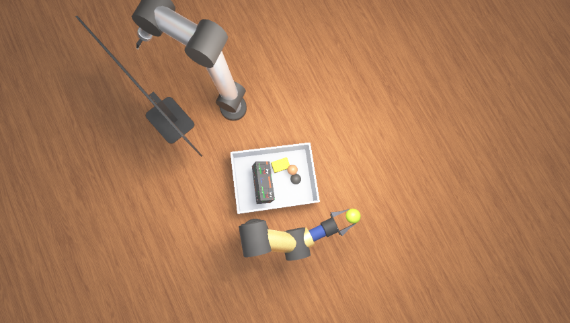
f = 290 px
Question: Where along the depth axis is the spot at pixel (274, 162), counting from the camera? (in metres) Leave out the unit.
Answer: 1.53

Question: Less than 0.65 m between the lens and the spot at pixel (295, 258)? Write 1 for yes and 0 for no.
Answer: 0

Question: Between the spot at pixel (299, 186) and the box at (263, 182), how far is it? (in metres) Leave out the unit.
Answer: 0.24

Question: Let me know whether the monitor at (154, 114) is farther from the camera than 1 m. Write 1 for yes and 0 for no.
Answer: 1

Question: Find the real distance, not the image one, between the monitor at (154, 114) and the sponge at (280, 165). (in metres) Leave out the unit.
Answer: 0.71

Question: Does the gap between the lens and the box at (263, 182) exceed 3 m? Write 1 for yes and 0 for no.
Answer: 0

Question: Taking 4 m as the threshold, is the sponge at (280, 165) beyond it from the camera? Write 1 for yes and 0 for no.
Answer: 0

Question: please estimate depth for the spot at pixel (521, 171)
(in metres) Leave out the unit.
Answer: 1.69

